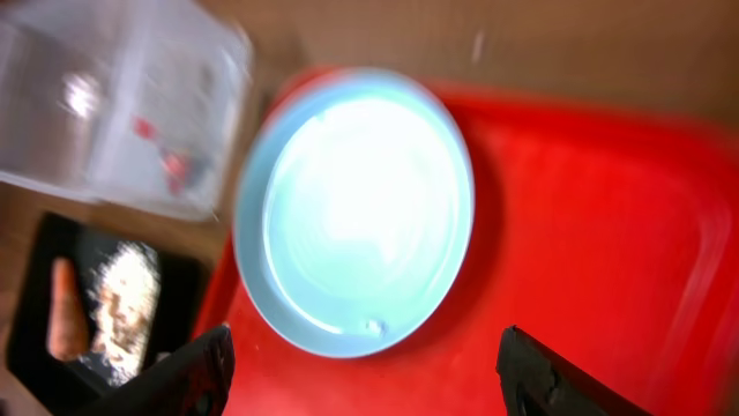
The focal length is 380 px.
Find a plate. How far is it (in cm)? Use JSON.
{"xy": [352, 225], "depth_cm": 25.9}
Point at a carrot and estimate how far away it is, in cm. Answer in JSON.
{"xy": [67, 336], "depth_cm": 38.3}
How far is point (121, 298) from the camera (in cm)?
37.8
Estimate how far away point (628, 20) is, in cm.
19.8
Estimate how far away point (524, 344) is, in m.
0.08
